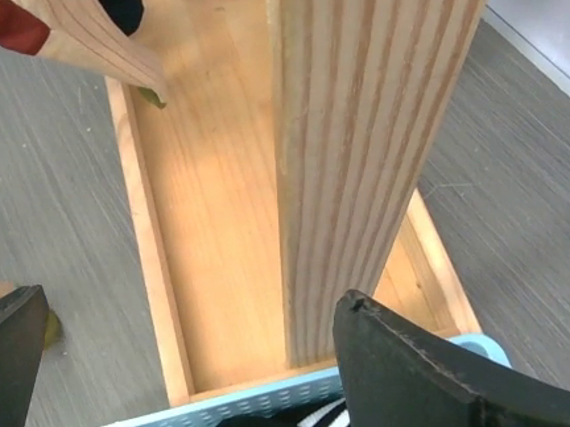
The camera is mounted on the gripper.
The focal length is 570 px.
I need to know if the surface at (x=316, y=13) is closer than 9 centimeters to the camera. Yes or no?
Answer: no
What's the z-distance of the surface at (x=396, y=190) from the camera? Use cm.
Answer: 20.4
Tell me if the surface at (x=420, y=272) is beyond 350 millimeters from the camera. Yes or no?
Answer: yes
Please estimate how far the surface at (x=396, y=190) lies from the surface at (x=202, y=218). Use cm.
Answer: 35.2
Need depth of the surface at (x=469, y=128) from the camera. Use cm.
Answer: 57.7
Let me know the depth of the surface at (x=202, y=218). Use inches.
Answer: 21.1
